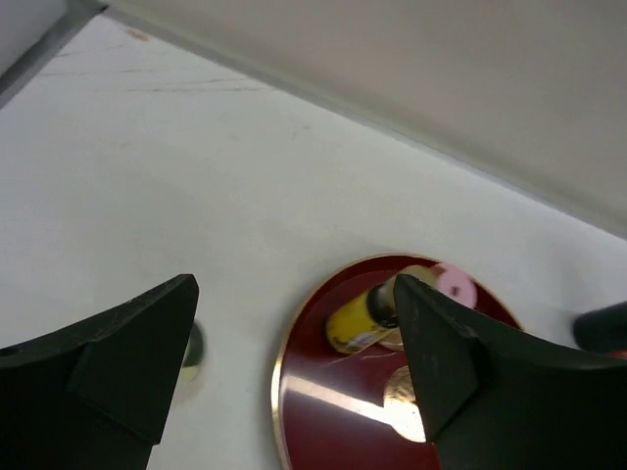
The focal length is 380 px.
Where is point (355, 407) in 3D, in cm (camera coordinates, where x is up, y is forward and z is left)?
(-15.7, 35.6, -4.6)

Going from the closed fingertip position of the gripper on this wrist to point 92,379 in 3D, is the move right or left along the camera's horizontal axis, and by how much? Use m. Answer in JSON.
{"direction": "left", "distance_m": 0.040}

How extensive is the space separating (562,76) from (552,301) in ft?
0.89

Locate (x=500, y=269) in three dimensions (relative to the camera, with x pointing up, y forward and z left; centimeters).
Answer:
(-3.7, 48.5, -24.8)

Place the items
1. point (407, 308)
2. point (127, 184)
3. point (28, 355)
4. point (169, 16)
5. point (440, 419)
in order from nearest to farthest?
point (28, 355) < point (440, 419) < point (407, 308) < point (127, 184) < point (169, 16)

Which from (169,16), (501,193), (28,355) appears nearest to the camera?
(28,355)

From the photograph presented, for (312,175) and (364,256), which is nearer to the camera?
(364,256)

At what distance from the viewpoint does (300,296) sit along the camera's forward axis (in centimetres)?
39.4

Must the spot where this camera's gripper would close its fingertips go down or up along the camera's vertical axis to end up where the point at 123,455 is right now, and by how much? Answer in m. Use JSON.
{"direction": "down", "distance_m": 0.036}

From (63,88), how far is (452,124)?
1.612 ft

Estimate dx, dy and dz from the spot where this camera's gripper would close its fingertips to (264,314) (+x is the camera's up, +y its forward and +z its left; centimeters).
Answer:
(-5.6, 22.5, 3.7)

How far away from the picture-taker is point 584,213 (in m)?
0.59

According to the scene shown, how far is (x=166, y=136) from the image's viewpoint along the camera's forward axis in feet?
1.42

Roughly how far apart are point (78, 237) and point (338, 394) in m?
0.29

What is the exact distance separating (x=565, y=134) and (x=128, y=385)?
1.922ft

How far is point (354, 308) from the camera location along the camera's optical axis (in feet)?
1.02

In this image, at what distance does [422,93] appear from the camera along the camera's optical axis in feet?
1.66

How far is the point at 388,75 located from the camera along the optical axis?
49.6 centimetres

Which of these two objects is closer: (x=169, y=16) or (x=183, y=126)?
(x=183, y=126)

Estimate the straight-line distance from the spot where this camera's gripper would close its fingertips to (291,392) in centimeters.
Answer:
23.0

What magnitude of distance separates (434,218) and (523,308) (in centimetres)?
15.5

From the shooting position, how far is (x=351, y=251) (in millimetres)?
434

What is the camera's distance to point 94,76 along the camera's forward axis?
0.44m

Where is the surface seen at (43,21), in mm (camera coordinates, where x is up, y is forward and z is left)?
(269, 464, 322)

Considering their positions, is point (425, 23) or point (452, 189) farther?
point (452, 189)

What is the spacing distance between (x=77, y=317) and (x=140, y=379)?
27.6 cm

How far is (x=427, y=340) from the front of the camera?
0.11 meters
